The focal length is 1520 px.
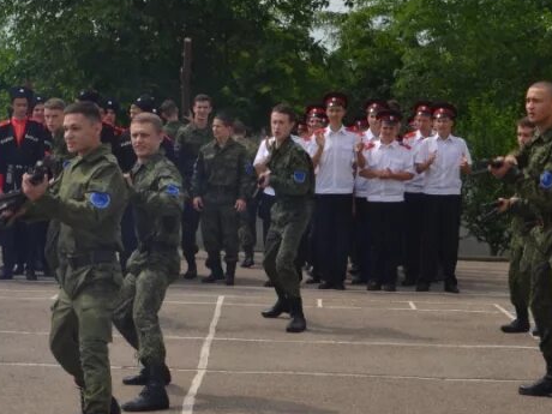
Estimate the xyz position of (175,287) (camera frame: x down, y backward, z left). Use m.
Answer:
(0.89, -16.83, 1.11)

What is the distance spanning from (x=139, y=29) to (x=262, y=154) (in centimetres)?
1788

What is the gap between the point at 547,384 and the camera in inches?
412

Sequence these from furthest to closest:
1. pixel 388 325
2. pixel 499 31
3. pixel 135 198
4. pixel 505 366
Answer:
pixel 499 31
pixel 388 325
pixel 505 366
pixel 135 198

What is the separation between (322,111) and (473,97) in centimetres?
1480

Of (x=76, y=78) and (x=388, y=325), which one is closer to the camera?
(x=388, y=325)

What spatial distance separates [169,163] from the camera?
31.8 feet

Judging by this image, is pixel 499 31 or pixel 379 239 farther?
pixel 499 31

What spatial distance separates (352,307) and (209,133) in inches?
164

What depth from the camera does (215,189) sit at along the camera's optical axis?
17.2m

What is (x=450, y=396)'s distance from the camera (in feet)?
34.3

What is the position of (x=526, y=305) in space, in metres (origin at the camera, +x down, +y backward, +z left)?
(0.75, -11.71, -1.90)

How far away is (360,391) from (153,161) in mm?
2255

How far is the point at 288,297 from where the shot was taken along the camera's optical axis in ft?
43.4

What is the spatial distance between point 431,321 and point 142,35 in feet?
63.4

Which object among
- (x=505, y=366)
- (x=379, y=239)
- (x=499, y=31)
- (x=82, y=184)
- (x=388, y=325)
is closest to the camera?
(x=82, y=184)

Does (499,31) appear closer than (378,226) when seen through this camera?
No

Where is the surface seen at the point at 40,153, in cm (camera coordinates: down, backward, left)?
(-60, -1686, 264)

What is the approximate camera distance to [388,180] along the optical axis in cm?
1724

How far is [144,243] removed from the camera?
973 centimetres

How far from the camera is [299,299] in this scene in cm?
1326

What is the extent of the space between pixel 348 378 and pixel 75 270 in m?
3.49

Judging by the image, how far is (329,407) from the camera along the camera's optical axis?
9.90 m
